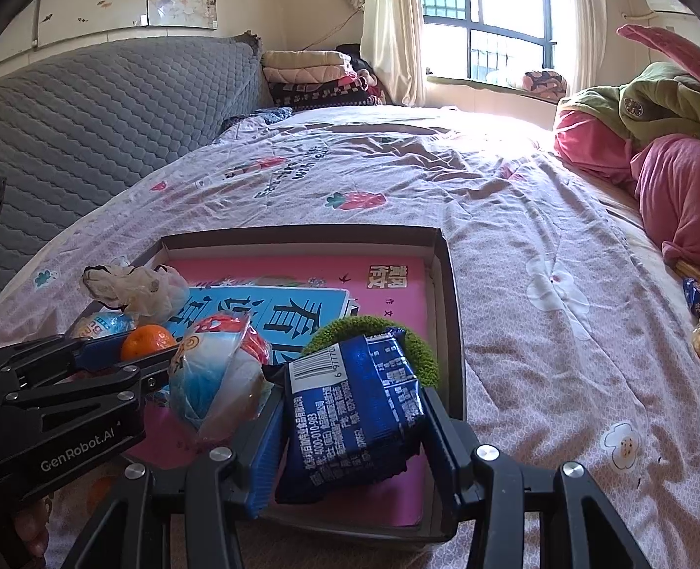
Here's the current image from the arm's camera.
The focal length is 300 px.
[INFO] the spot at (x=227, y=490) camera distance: 0.060 m.
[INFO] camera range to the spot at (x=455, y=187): 0.403 m.
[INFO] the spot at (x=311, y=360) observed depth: 0.113 m.
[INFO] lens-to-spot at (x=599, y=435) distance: 0.113 m.
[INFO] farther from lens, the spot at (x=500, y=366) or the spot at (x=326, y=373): The spot at (x=500, y=366).
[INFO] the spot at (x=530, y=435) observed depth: 0.124 m.
